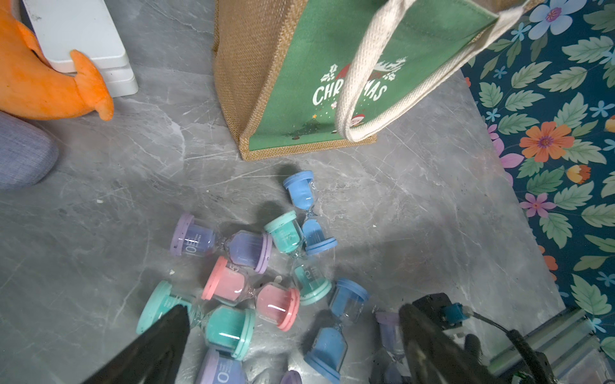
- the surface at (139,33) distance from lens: 29.8 centimeters.
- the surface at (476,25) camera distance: 16.6 centimeters.
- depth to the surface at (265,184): 30.2 centimeters.
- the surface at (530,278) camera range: 46.0 centimeters.
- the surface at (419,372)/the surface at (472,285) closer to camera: The surface at (419,372).
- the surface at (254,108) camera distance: 21.4 centimeters.
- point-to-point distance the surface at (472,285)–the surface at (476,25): 40.3 centimeters.
